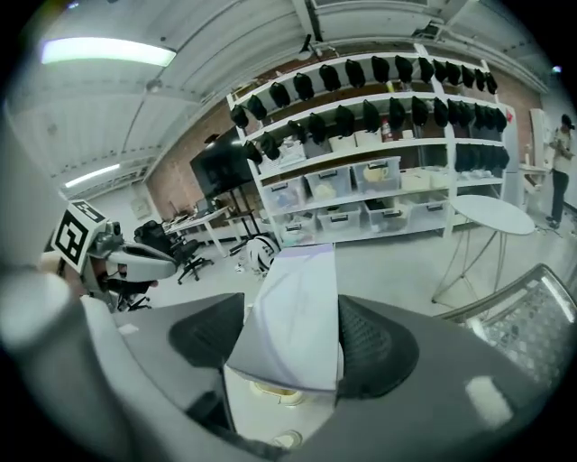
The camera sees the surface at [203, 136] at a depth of 1.91 m.
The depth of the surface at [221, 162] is 1.58 m.
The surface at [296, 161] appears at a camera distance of 1.16 m.
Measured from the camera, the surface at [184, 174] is 2.43 m away.
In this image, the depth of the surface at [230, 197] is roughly 2.27 m.
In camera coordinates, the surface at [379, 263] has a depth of 1.11 m.
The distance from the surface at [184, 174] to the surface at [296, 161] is 2.79 m.
